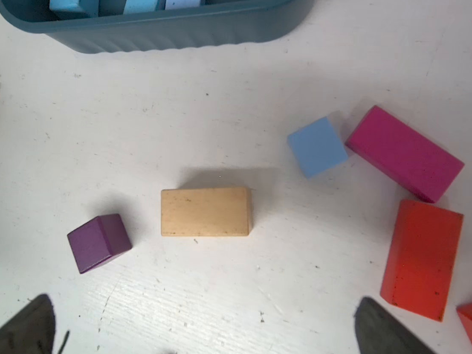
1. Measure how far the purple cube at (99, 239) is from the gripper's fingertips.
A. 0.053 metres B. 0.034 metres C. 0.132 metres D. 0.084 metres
C. 0.132 metres
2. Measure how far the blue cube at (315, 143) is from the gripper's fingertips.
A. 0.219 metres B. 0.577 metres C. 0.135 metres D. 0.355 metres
C. 0.135 metres
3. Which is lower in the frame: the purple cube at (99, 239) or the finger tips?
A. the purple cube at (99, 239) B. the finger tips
B. the finger tips
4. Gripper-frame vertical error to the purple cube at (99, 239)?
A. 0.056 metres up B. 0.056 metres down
B. 0.056 metres down
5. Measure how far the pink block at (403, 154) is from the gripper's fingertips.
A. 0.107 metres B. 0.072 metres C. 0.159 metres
C. 0.159 metres
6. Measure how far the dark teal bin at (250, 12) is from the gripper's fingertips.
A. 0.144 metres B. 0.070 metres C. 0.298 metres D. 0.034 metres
A. 0.144 metres
